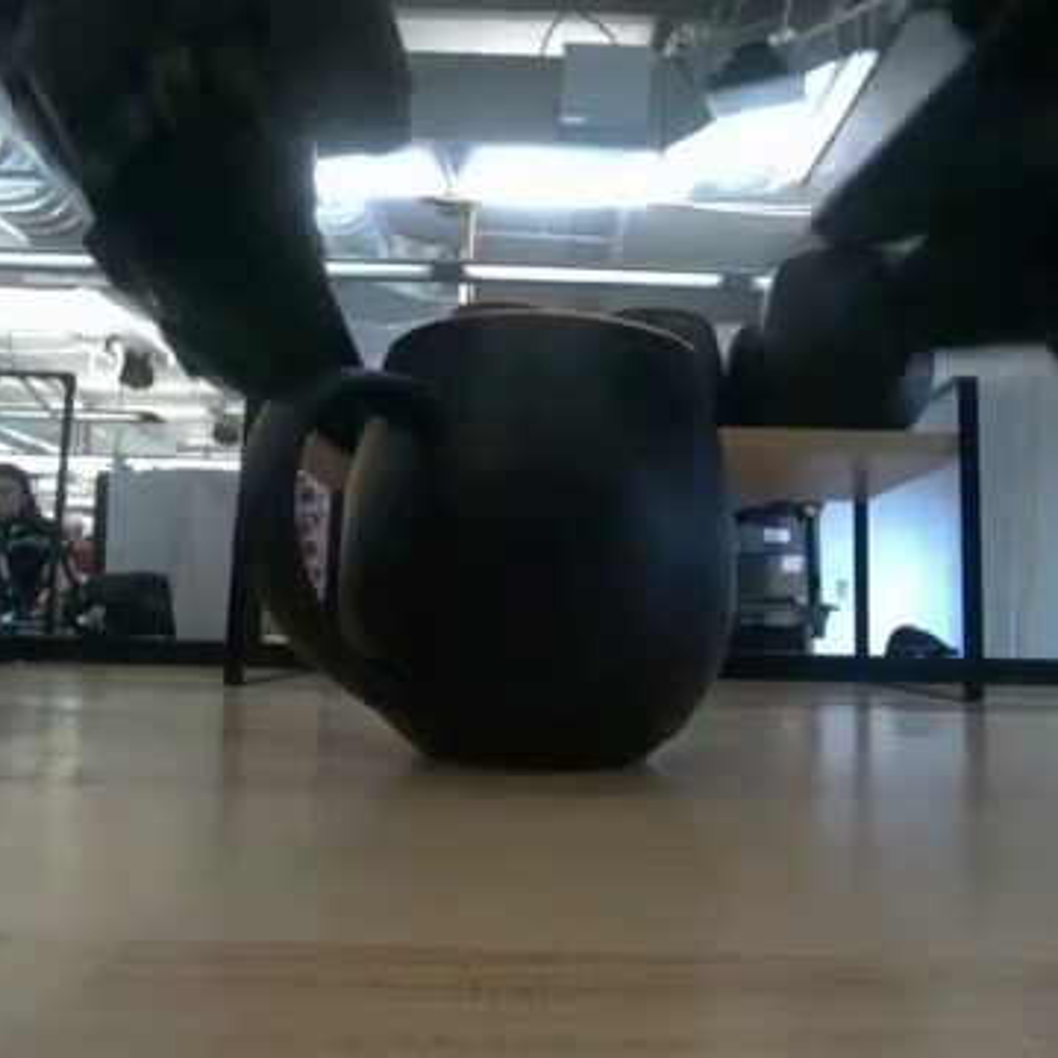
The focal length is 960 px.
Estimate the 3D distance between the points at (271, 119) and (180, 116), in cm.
7.1
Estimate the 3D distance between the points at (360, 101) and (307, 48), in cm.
2.7
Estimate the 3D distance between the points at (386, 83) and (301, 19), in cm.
3.1
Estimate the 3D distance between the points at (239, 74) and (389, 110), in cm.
5.7
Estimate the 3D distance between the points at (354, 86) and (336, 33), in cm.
1.7
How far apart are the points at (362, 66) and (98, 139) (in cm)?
8.0
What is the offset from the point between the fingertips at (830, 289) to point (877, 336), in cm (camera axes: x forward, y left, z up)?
0.9, -1.3, -0.8
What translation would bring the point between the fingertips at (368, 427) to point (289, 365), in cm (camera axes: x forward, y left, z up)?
-2.2, 1.8, 1.5
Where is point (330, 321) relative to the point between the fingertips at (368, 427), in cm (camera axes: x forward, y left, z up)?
-1.9, 0.7, 2.8
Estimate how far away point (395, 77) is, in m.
0.302
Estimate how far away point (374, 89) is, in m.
0.304
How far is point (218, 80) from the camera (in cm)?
27.3
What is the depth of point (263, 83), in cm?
27.6
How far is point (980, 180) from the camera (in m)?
0.177
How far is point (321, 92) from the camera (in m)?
0.298
